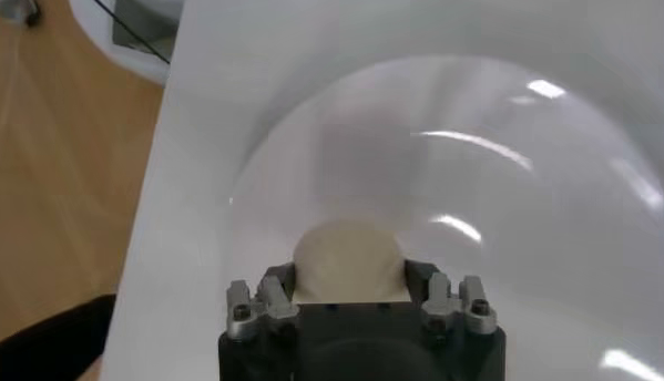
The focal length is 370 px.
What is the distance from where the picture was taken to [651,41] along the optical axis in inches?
9.74

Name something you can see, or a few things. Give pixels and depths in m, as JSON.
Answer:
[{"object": "plate", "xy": [483, 205], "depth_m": 0.263}, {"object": "baozi", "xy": [349, 251], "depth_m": 0.230}]

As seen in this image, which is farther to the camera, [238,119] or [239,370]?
[238,119]

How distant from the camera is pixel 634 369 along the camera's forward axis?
252 millimetres

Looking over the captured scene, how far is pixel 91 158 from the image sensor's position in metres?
1.162

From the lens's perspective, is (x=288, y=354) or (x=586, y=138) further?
(x=586, y=138)

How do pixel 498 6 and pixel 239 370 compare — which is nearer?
pixel 239 370

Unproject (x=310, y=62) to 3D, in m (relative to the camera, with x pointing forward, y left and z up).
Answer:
(0.279, 0.016, 0.097)

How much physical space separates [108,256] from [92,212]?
0.492 feet

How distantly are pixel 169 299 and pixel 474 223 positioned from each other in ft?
0.823

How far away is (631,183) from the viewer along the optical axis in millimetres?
238

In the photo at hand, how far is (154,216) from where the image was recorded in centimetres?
30.1

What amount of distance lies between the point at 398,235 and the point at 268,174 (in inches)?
4.17

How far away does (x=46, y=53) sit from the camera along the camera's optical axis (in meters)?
1.156

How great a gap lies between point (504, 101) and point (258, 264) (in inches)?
8.37

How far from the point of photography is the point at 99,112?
114.4 centimetres

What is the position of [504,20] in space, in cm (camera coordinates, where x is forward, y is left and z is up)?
(26.0, -12.5, 12.3)

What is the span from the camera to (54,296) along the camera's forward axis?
1.224m
